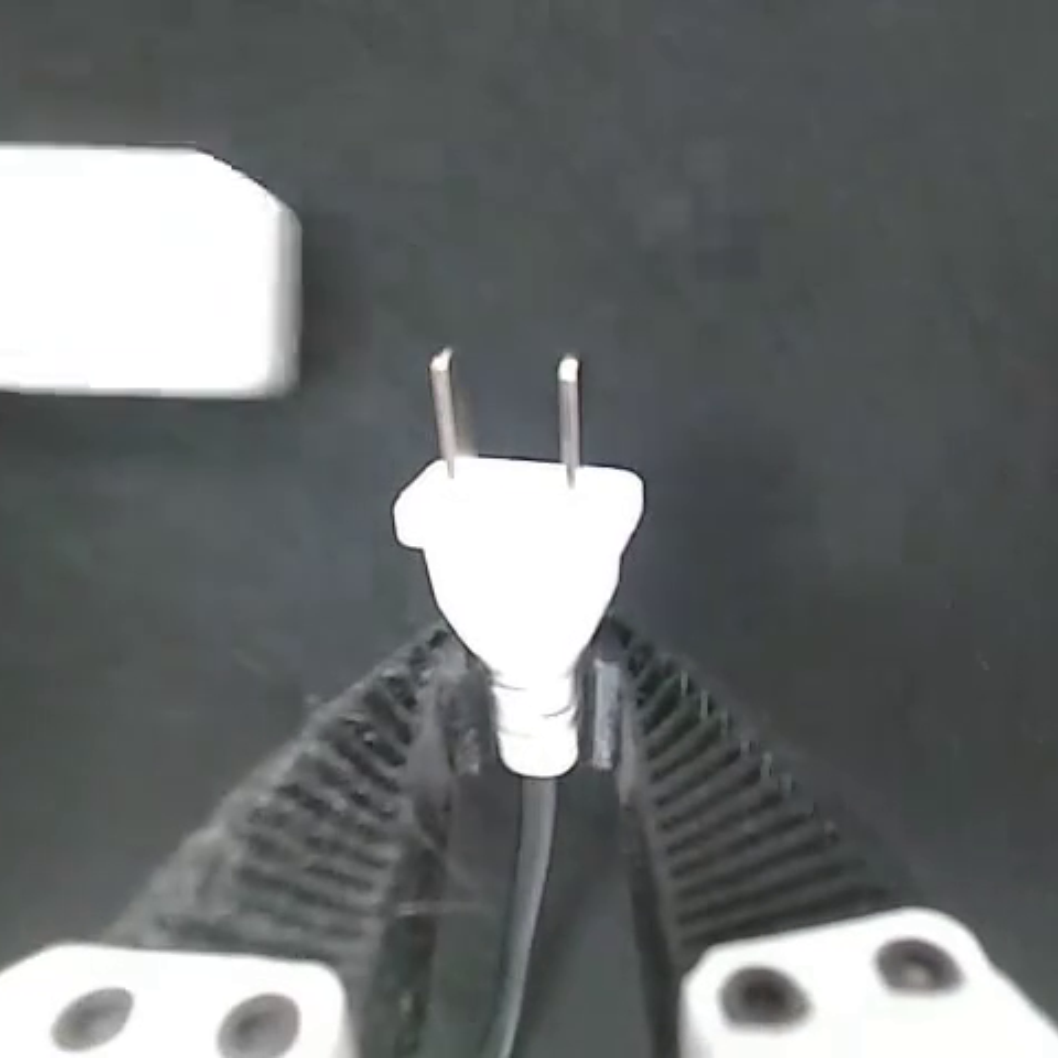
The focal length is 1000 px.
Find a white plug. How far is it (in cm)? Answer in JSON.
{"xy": [521, 549], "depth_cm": 11.4}
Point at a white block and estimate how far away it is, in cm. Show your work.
Position in the image: (89, 265)
Endpoints: (108, 146), (108, 395)
Apparent span = 395 - 146 = 249 px
True span ≈ 3.2 cm
Distance = focal length × true span / apparent span = 1000 × 3.2 / 249 = 12.9 cm
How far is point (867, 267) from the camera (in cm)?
16.3
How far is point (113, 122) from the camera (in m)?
0.15
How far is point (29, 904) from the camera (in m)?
0.16
